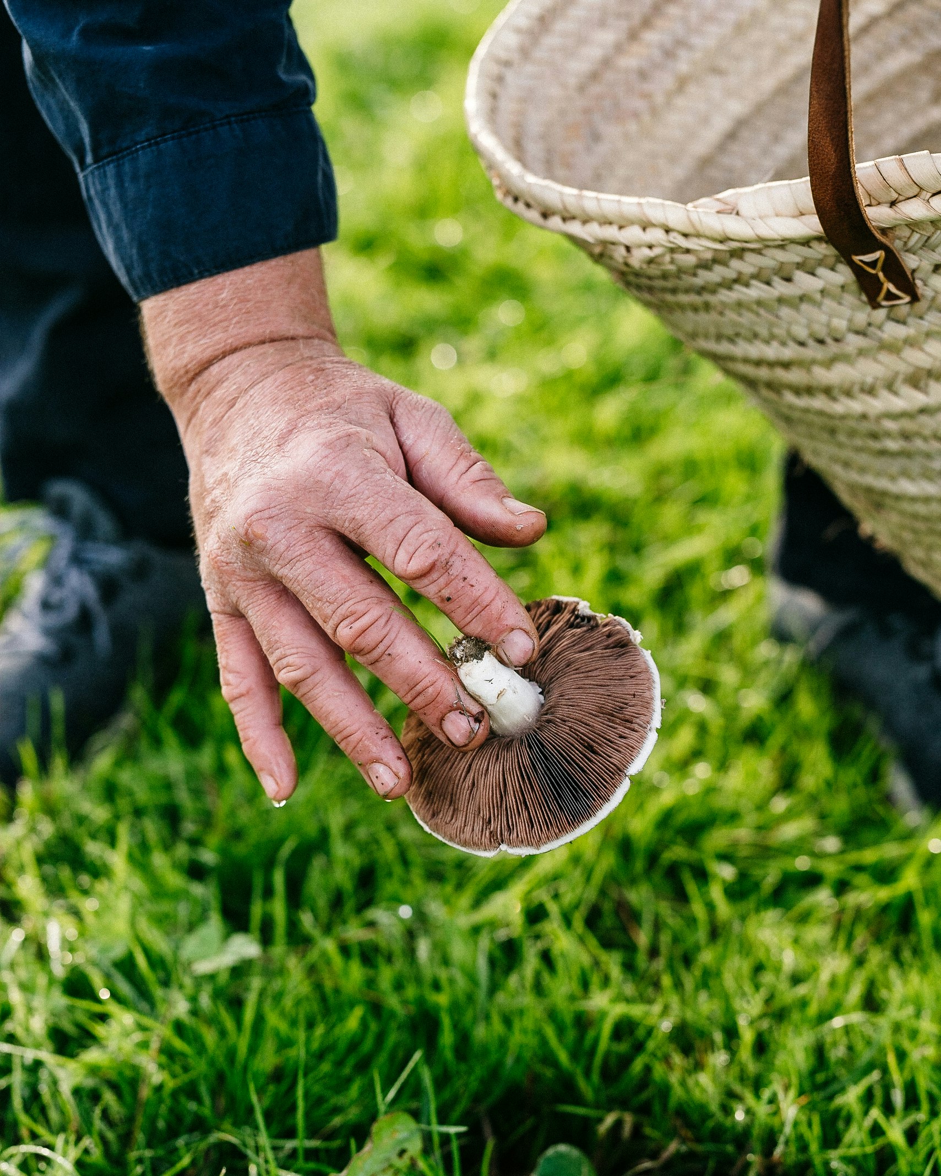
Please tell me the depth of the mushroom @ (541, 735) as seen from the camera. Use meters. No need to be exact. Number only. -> 0.51
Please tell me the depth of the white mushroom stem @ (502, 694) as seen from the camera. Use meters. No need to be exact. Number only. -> 0.50
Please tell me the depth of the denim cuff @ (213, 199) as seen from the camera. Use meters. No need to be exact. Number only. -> 0.53
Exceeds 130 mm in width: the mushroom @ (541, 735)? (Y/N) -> N
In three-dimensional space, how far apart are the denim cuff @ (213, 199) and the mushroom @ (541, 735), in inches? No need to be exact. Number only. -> 9
